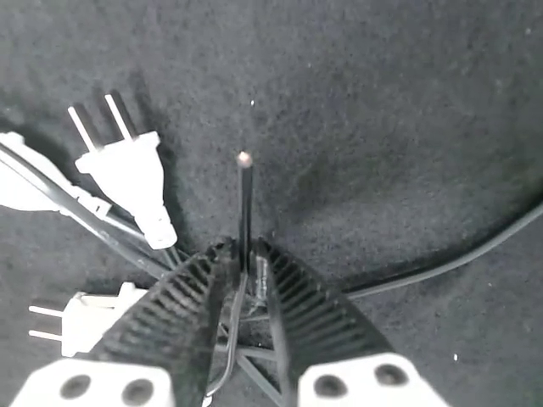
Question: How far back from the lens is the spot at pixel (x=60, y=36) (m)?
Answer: 0.110 m.

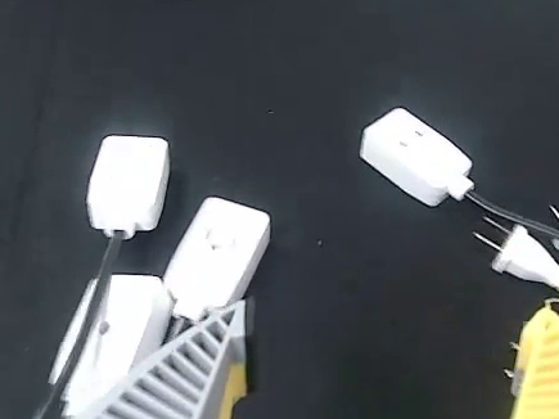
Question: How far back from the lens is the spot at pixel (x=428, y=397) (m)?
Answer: 0.229 m.

